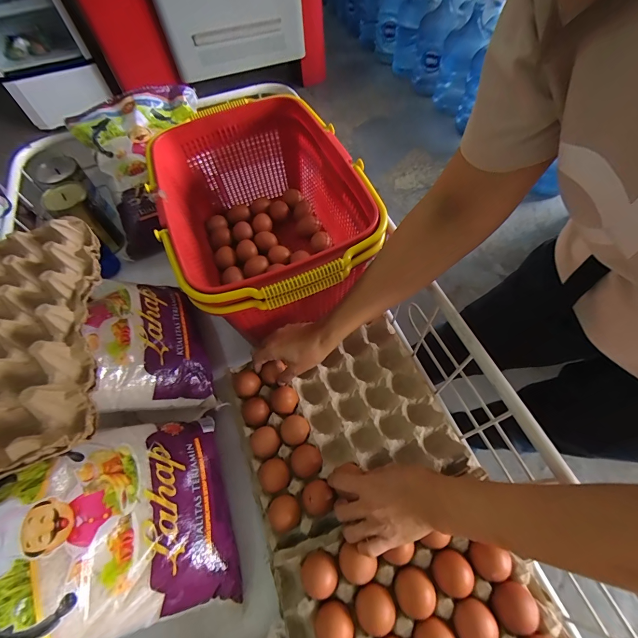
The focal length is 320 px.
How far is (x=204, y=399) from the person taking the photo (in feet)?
1.754

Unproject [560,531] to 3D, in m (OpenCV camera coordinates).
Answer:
(0.187, 0.165, 0.251)

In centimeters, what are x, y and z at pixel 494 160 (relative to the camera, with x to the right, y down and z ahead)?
(15.1, -13.6, 27.8)

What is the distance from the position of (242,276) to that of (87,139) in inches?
16.76

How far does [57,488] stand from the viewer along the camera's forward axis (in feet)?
1.098

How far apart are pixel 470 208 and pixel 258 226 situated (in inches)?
18.40

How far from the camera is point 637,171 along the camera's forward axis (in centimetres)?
20.0

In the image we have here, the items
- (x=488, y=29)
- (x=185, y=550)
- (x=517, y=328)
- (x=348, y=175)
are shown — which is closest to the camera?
(x=185, y=550)

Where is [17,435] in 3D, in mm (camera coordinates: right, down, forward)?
(-285, 109, 305)

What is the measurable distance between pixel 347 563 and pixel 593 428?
0.342 m

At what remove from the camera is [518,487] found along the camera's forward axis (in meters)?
0.295

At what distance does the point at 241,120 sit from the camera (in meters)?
0.605

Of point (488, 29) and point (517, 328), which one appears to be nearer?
point (517, 328)

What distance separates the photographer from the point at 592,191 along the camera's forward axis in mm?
232

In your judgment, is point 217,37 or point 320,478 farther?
point 217,37

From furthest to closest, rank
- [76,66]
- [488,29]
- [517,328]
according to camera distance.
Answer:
1. [76,66]
2. [488,29]
3. [517,328]

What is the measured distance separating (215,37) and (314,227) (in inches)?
78.74

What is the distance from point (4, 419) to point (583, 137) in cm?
52.0

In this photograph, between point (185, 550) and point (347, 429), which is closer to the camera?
point (185, 550)

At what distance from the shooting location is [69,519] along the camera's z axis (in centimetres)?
32.8

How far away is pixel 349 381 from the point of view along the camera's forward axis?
1.850 ft

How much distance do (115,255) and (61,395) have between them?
0.534 meters

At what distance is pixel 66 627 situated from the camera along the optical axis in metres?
0.304
